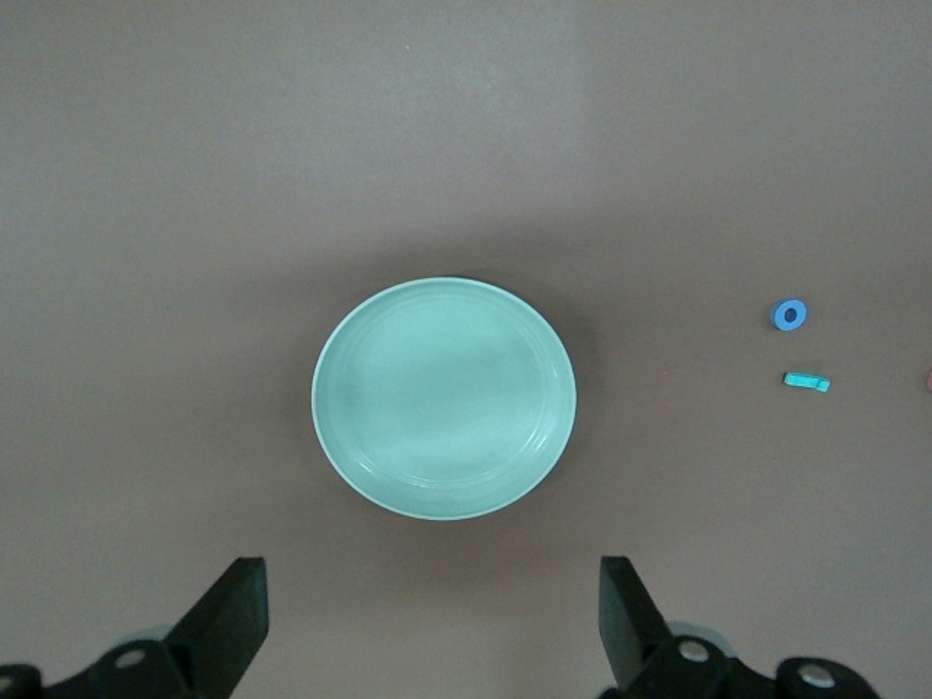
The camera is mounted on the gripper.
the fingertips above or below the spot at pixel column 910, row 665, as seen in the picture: above
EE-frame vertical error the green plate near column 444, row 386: 1.4 cm up
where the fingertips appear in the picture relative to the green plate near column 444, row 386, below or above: below
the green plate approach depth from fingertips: 27.9 cm
